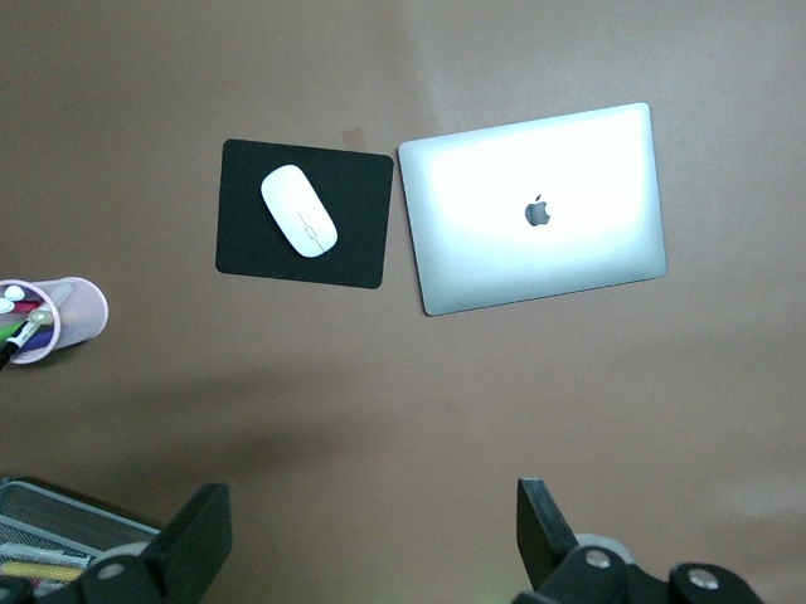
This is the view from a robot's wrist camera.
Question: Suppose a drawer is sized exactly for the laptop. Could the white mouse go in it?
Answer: yes

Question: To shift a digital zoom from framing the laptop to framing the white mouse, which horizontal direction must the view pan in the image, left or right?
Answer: left

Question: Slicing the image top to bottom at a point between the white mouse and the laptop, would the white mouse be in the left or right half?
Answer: left

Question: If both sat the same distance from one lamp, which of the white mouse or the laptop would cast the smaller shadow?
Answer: the white mouse

